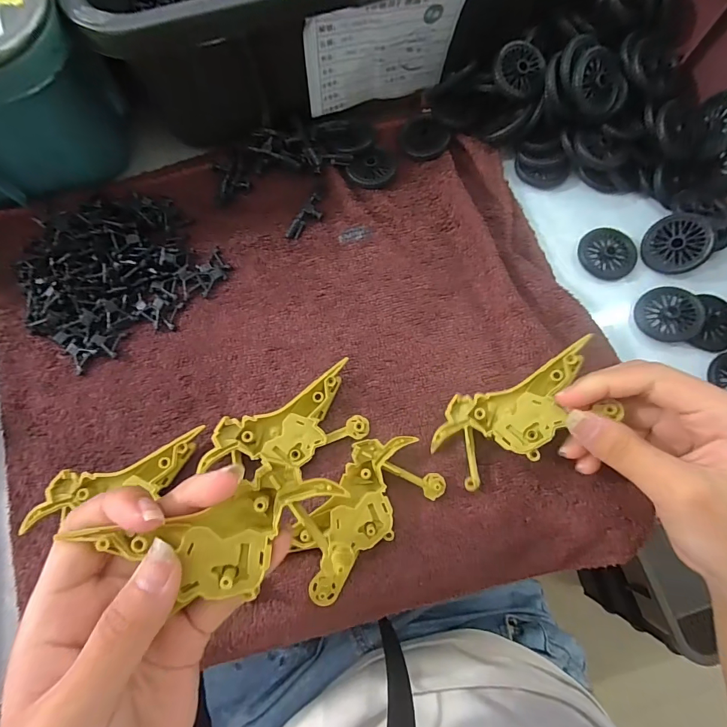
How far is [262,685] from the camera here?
1.044 feet

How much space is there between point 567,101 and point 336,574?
32.6 centimetres

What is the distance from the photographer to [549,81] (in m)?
0.246

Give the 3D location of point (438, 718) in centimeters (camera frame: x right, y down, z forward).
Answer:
(5.3, 25.2, 27.2)

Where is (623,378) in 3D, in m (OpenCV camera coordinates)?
(0.130, 0.007, 0.192)

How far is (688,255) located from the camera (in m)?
0.253

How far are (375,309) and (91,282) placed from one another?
18.7cm

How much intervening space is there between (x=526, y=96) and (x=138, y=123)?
28.9 centimetres

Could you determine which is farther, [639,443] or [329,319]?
[329,319]

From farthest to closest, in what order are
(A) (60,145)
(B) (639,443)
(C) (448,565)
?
(A) (60,145)
(C) (448,565)
(B) (639,443)

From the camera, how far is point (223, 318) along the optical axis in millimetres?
259

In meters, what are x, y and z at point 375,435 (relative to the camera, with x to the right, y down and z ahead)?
(0.008, 0.045, 0.240)

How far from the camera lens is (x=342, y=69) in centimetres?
26.2

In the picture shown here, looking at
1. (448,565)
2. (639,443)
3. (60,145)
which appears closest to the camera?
(639,443)

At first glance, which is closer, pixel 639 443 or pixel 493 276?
pixel 639 443

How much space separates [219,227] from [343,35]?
14.7 cm

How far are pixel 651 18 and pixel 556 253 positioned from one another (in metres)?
0.154

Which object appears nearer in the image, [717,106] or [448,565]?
[448,565]

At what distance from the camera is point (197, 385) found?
0.248 m

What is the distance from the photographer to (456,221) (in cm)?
26.8

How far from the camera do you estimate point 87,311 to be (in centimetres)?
24.8

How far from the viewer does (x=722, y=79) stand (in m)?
0.243

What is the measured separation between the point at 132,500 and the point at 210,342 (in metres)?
0.129
